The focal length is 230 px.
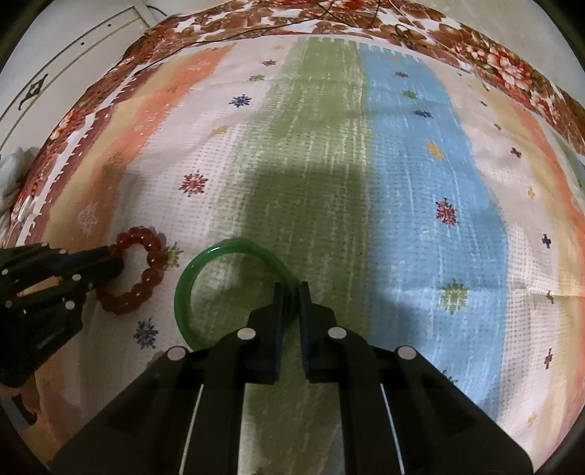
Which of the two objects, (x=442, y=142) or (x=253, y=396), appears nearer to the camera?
(x=253, y=396)

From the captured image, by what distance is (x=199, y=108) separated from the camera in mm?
206

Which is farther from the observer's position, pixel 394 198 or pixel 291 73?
pixel 291 73

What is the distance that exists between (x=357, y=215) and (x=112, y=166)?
0.840 ft

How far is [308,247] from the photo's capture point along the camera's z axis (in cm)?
13.3

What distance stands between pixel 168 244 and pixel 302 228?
9.4 centimetres

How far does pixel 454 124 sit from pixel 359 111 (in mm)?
113

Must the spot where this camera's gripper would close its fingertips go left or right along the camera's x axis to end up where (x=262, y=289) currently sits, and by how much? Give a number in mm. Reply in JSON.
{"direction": "left", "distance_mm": 18}

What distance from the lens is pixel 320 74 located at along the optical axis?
22.0 cm

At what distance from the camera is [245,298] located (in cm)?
12.4

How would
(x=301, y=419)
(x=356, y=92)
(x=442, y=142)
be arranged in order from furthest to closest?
(x=356, y=92)
(x=442, y=142)
(x=301, y=419)

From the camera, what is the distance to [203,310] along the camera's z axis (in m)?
0.121

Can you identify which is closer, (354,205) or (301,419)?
(301,419)

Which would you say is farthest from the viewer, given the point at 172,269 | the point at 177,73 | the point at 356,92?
the point at 177,73

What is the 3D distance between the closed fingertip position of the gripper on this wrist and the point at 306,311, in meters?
0.035

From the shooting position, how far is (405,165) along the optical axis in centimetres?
15.2

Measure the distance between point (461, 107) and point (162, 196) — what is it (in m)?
0.352

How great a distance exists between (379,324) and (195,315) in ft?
0.351

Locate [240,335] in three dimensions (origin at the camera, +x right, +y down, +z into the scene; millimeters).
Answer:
(-19, 37, 77)

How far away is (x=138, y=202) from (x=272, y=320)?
0.155 meters

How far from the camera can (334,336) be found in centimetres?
7.6

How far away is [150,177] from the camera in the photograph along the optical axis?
0.547ft

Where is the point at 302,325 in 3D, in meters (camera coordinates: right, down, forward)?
(0.004, 0.037, 0.090)

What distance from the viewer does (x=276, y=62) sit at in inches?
9.57

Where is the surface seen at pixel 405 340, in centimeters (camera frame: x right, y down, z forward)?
(6.3, 5.8, 10.5)

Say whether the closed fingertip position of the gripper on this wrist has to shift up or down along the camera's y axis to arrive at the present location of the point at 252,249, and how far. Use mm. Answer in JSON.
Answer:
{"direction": "up", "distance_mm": 29}

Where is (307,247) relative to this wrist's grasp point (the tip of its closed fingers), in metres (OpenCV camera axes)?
(0.008, -0.030, 0.004)
